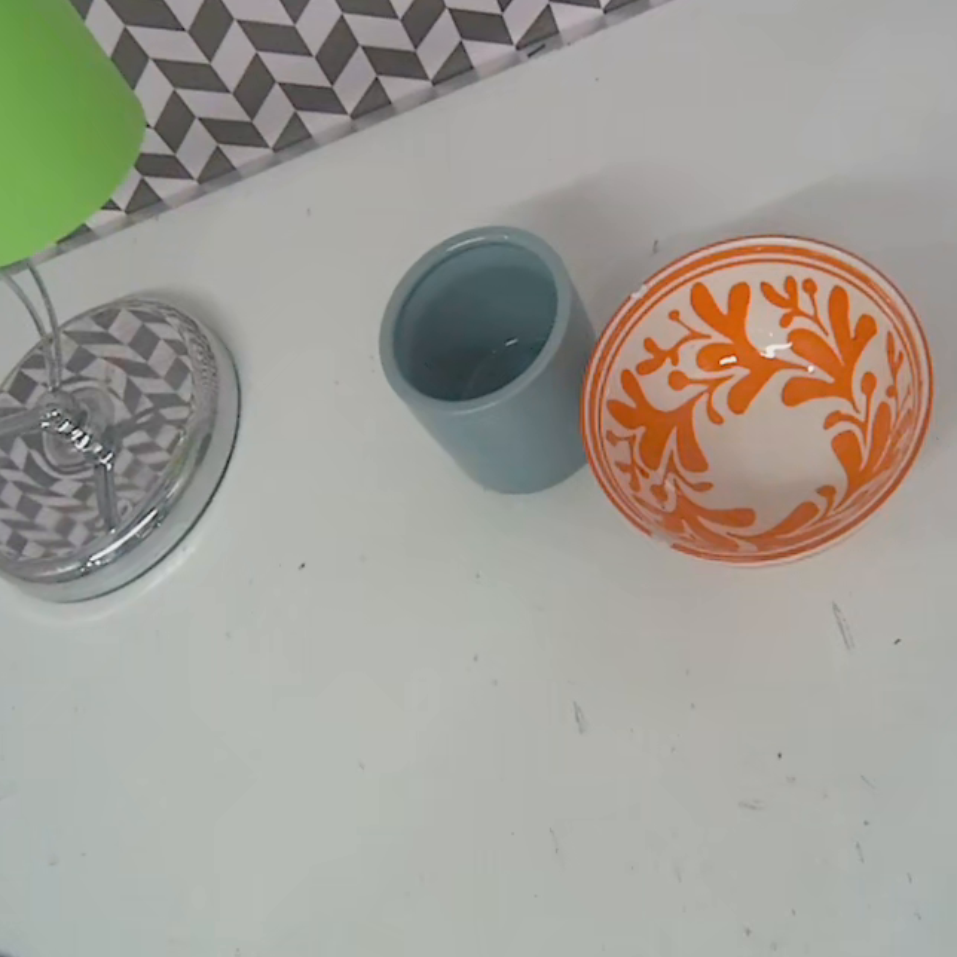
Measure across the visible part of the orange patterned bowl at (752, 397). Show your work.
True size ≈ 11.0 cm
Edges: (583, 399), (932, 399)
Size in pixels = 932 − 583 = 349 px
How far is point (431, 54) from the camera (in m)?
0.535
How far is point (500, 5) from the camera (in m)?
0.519
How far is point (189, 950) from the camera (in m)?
0.369
